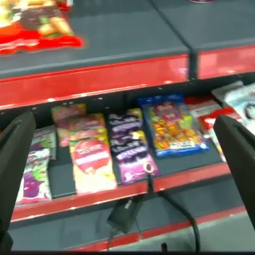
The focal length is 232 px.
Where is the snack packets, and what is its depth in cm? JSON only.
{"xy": [126, 144], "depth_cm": 70.9}
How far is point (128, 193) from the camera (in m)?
0.67
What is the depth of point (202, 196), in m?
1.04
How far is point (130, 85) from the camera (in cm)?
33.9
